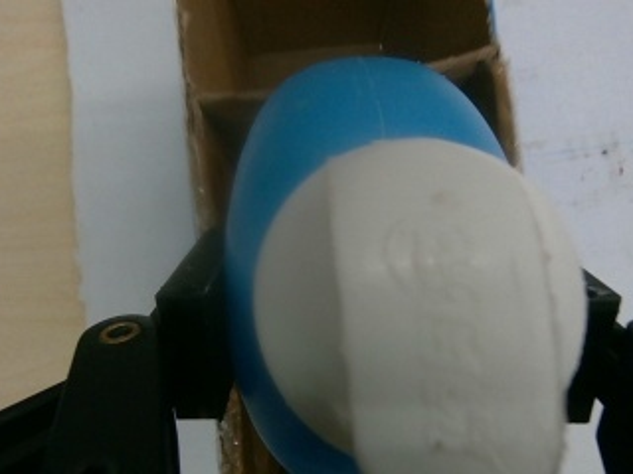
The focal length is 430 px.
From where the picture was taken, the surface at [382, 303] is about 2.2 inches away.
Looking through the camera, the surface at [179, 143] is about 11.8 inches away.
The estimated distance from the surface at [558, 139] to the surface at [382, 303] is 11.8 inches.
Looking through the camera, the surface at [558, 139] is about 11.7 inches away.
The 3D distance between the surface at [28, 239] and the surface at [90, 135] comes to 3.3 inches.
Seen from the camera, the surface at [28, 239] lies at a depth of 11.8 inches.
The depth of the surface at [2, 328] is 11.7 inches.
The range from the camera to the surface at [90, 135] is 11.9 inches.
